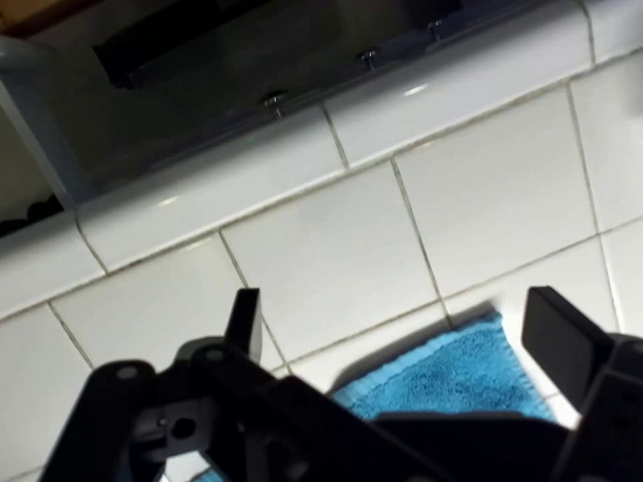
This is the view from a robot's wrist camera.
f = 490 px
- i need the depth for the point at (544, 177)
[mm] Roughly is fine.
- Roughly 305 mm
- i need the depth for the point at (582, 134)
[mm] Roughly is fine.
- Roughly 300 mm
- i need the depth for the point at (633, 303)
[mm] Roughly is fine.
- Roughly 344 mm
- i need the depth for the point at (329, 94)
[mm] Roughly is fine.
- Roughly 292 mm
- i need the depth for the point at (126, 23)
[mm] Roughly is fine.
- Roughly 1046 mm
